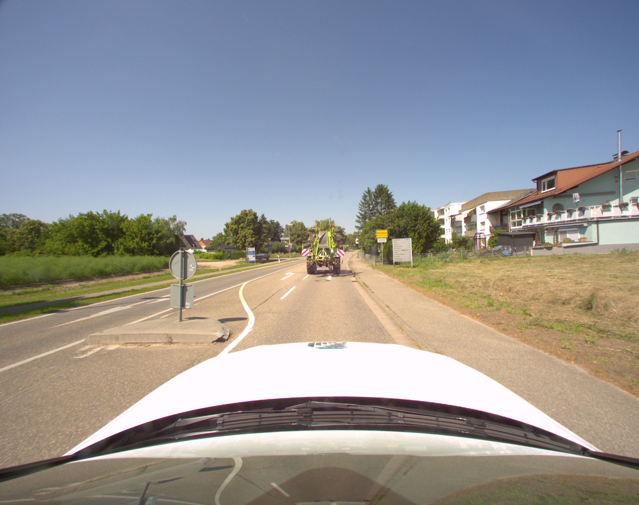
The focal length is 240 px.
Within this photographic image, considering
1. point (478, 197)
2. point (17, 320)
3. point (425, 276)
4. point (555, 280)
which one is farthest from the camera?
point (478, 197)

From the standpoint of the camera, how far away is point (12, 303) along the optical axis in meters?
10.7

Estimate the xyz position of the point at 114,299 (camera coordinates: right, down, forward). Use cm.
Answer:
(-742, 168, 845)

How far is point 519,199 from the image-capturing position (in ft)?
105

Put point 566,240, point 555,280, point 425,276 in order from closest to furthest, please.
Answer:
1. point 555,280
2. point 425,276
3. point 566,240

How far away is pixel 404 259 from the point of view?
1858 cm

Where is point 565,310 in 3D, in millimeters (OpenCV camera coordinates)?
(5009, 1222, 4959)

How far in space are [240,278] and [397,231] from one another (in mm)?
16471

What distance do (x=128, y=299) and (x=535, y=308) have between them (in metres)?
11.5

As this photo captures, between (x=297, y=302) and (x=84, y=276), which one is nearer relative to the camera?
(x=297, y=302)

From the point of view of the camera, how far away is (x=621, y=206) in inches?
751

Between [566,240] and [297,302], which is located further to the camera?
[566,240]

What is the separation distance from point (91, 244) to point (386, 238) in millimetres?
67108

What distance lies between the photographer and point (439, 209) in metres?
70.6

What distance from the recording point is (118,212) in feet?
200

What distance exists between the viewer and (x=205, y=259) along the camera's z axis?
50.2 metres

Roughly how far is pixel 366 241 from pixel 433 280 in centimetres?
1574

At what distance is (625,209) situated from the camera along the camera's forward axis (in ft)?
62.6

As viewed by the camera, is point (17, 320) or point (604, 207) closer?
point (17, 320)

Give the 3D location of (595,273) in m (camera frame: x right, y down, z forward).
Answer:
(12.33, 1.01, 10.85)

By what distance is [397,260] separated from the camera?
61.5ft

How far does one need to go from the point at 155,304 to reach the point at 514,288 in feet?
36.1

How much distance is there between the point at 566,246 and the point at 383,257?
14749mm
